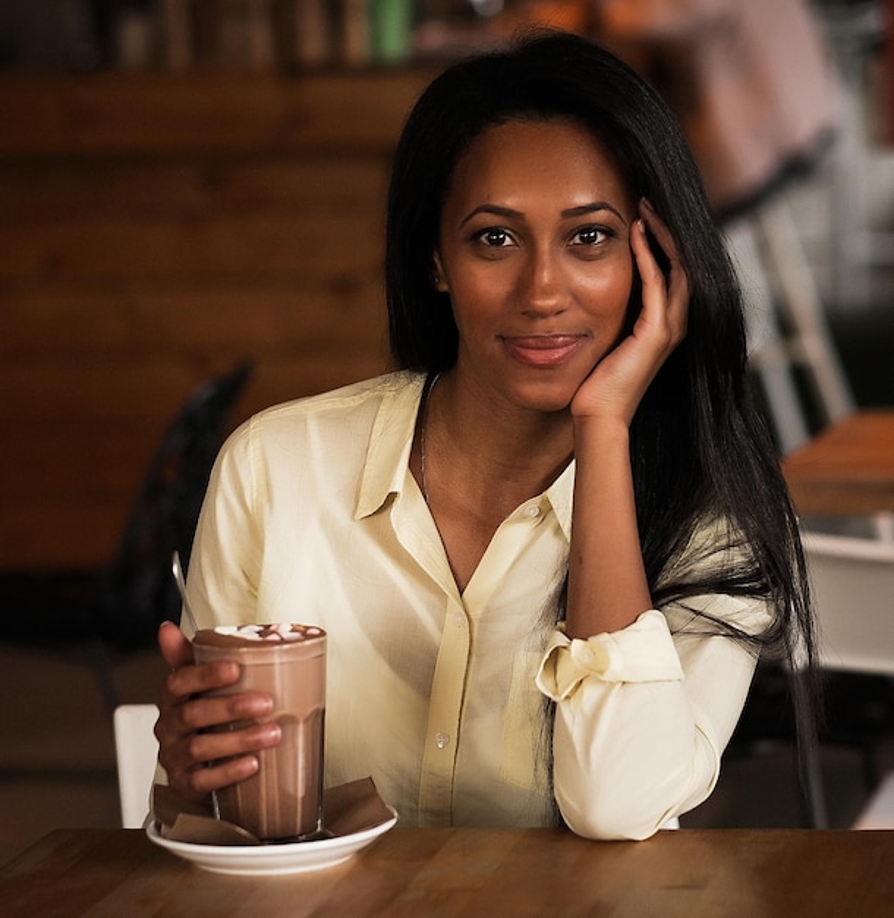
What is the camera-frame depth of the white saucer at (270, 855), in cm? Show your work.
Opposite edges: (146, 836), (392, 828)
True span across the view ≈ 14.5 cm
Span in the image = √((392 − 146)² + (836 − 828)²) = 246 px
Focal length ≈ 2920 px
Distance = focal length × true span / span in the image = 2920 × 14.5 / 246 = 172.1 cm
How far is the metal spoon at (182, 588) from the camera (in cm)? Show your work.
Opposite edges: (172, 553), (194, 634)
True span across the view ≈ 5.4 cm
Span in the image = √((194 − 172)² + (634 − 553)²) = 84 px
Distance = focal length × true span / span in the image = 2920 × 5.4 / 84 = 187.7 cm
